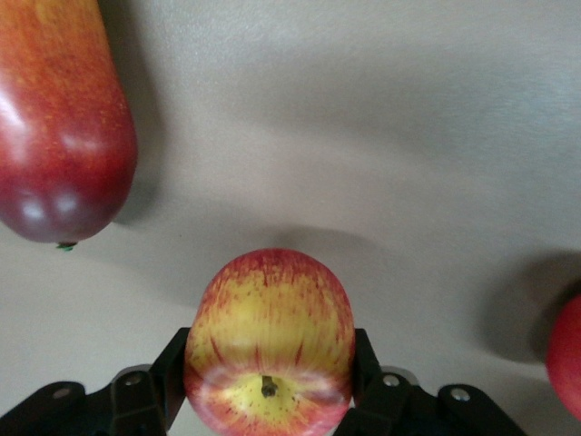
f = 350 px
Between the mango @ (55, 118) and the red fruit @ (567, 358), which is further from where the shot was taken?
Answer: Farther: the red fruit
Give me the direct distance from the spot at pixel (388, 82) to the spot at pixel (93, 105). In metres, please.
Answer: Just about 0.122 metres.
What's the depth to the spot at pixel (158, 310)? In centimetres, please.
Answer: Close to 22.2 centimetres.
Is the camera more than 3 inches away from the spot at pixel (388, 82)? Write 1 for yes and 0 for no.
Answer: 1
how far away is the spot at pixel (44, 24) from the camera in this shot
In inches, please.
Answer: 4.6 inches.
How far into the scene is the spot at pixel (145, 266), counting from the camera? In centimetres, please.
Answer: Somewhere near 20.9 centimetres.
